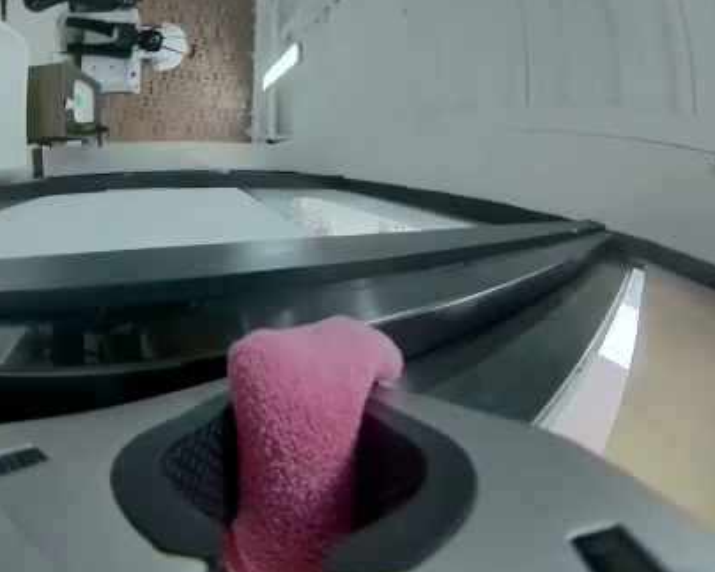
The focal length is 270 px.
**Question:** Measure how much further back the point at (64, 185) is relative to the point at (61, 123). [millimetres] Number only.
**Answer:** 166

**Question:** Report the depth value at the point at (468, 108). [millimetres] Number only.
**Answer:** 1135

**Question:** The point at (471, 62) further away than the point at (377, 257)? Return a boolean.
**Answer:** True

**Question:** How far is the point at (275, 45) from where the picture was taken, in millimetres? Number only.
**Answer:** 2433

